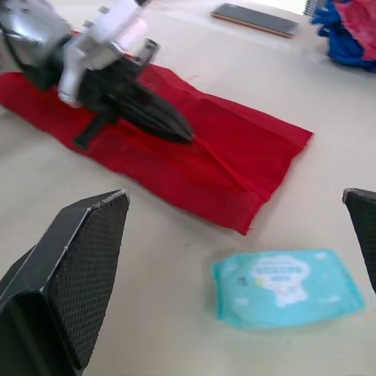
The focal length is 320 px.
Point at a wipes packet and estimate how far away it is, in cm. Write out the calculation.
Pixel: (287, 285)
Opposite edges: (284, 251), (291, 326)
Apparent size = √((291 − 284)² + (326 − 251)²) = 75 px
Actual size ≈ 4.8 cm
Depth = focal length × actual size / apparent size = 320 × 4.8 / 75 = 20.5 cm
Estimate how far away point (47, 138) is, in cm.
31.5
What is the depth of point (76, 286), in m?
0.065
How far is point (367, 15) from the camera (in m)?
0.435
